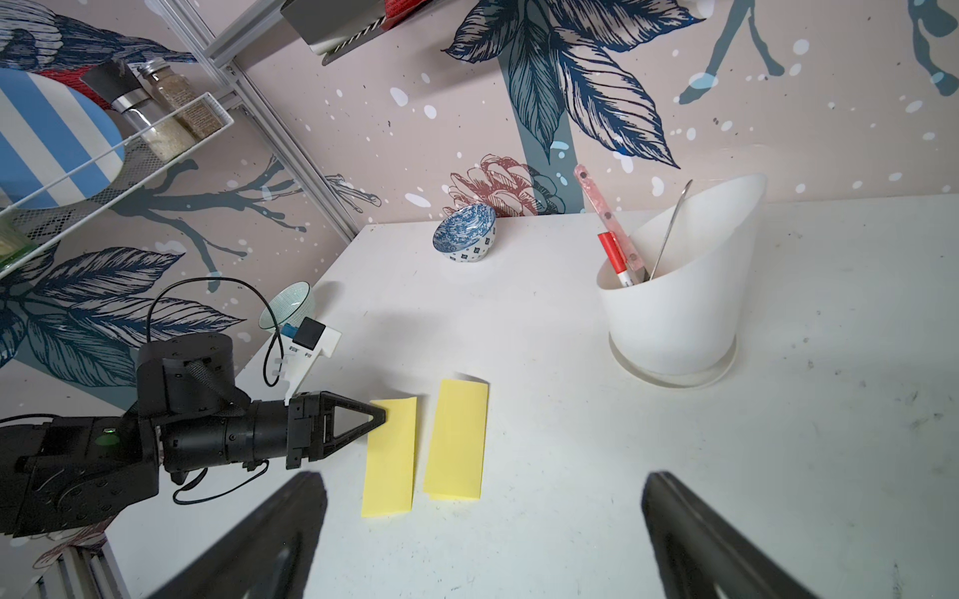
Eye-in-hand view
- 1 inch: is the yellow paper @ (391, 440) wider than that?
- yes
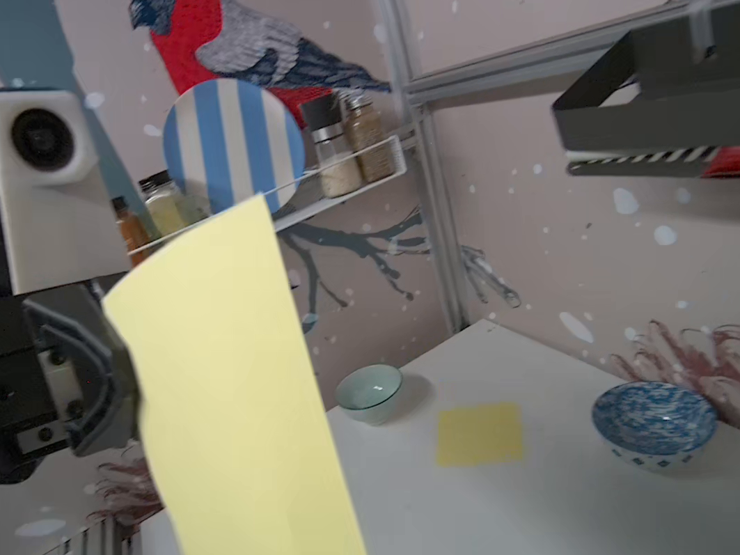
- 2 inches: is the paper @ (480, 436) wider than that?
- yes
